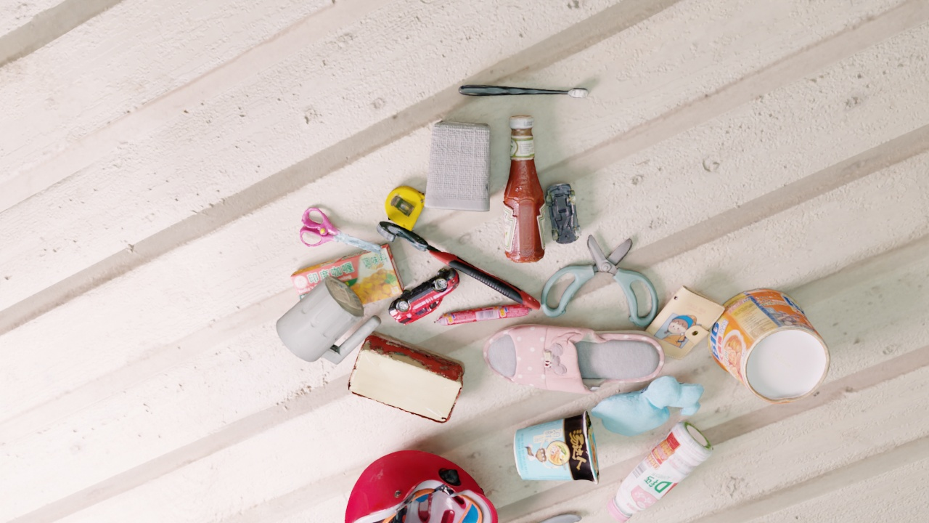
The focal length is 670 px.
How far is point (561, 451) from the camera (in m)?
0.99
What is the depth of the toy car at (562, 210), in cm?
96.4
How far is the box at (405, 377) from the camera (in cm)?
103.1
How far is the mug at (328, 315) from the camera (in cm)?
98.5
